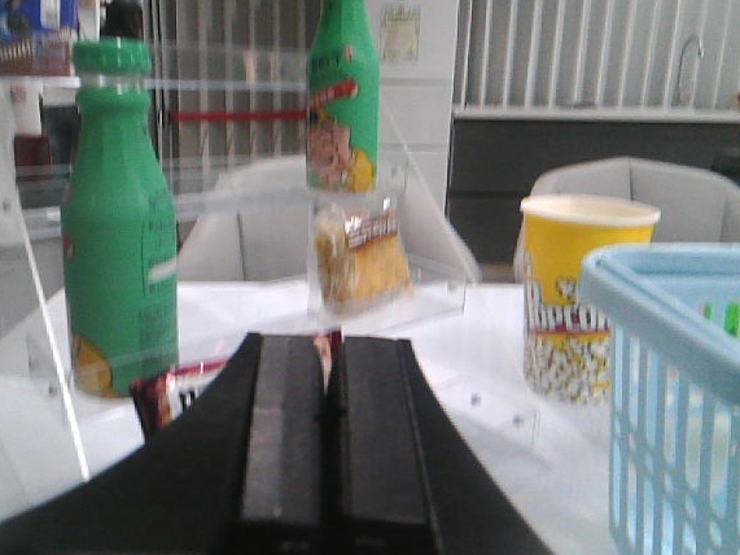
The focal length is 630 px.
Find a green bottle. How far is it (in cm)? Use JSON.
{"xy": [118, 208], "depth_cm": 35.8}
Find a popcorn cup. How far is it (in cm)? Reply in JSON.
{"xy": [565, 226], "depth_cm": 56.8}
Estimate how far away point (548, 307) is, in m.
0.59
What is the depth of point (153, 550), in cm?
6.0
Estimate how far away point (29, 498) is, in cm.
45.2
